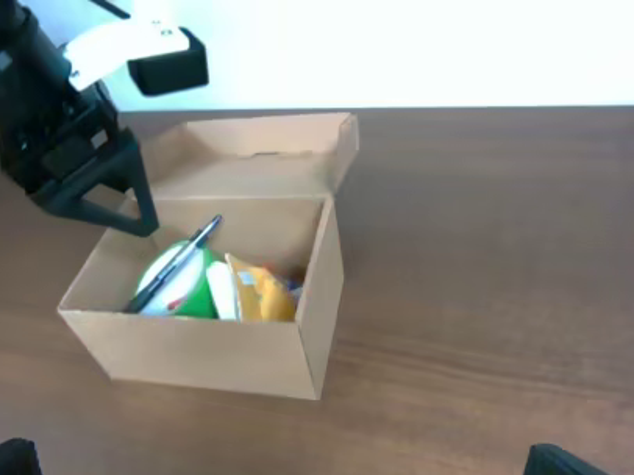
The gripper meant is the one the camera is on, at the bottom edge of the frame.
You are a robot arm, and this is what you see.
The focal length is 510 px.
### if the hand moves 20 cm straight ahead, does it still fall short of the pen at (202, 235)
Answer yes or no.
Yes.

### How far do I need to slide sideways to line up with the pen at (202, 235) (cm)? A rough figure will do.
Left by 7 cm.

